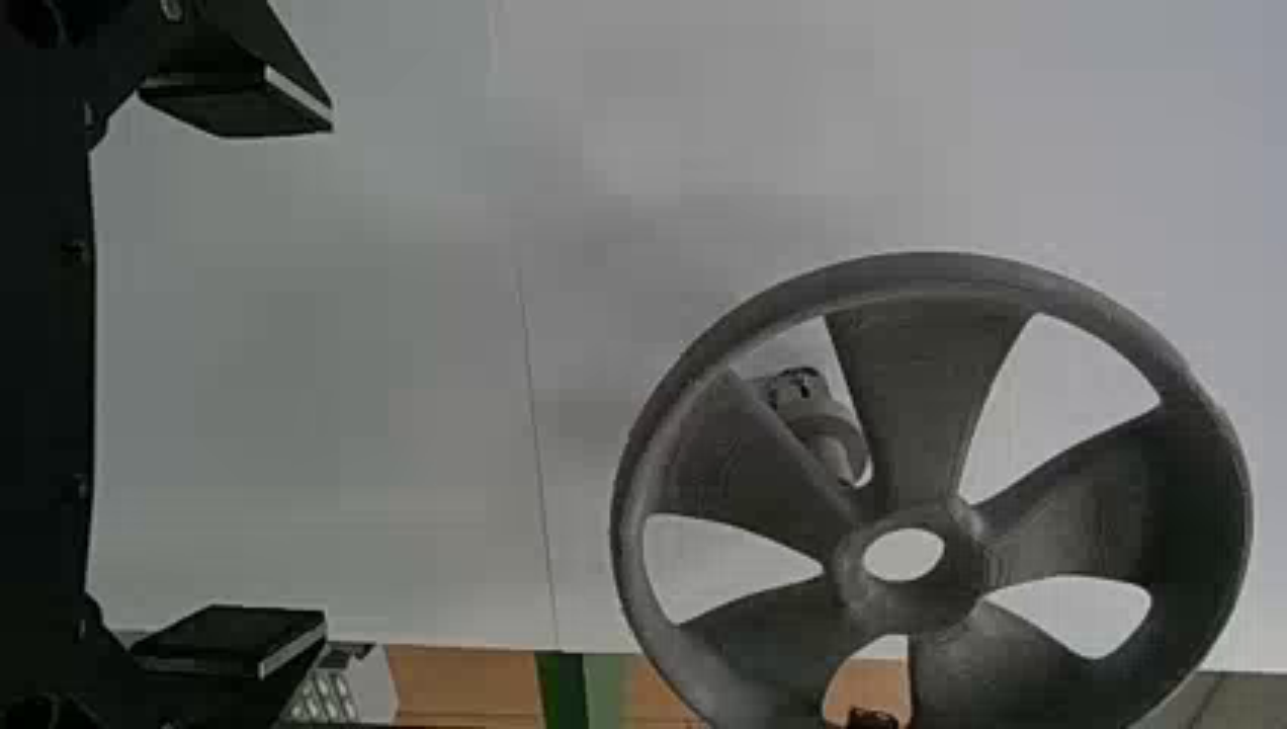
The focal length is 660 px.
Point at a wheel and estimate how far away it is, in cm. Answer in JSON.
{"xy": [1127, 511], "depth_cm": 31.6}
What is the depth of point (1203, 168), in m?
0.397
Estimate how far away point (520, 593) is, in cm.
59.5
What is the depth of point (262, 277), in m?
0.460
